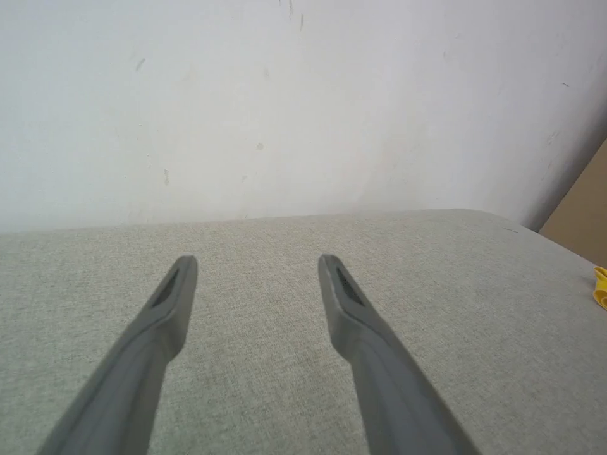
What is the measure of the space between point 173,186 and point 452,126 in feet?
1.683

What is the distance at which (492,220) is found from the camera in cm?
52.1

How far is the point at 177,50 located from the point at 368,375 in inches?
14.53

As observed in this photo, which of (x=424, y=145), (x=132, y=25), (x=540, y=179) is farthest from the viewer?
(x=540, y=179)

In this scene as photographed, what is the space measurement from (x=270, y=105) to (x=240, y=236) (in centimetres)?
20.4

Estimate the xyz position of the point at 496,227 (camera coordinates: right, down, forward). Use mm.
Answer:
(281, 0, 485)

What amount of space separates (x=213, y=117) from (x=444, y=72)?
390mm

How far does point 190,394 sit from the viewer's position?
0.145m

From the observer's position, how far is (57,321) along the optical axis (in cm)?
16.3

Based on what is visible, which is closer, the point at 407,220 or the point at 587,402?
the point at 587,402

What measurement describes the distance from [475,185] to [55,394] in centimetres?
82.9

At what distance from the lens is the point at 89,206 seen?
362 millimetres

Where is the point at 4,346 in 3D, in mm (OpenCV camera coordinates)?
(-153, 62, 142)

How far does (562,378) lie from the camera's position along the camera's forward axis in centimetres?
21.8

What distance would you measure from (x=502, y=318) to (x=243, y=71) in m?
0.362

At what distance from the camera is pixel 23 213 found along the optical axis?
328mm

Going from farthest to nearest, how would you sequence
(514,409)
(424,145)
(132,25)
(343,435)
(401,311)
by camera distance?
(424,145), (132,25), (401,311), (514,409), (343,435)

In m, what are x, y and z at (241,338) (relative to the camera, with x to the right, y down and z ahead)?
(-0.037, 0.065, 0.182)

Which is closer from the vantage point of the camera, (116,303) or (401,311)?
(116,303)

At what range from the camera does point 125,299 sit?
18.9cm

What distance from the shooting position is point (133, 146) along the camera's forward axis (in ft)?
1.149

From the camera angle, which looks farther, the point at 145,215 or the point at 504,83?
the point at 504,83

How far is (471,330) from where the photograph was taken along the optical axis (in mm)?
238
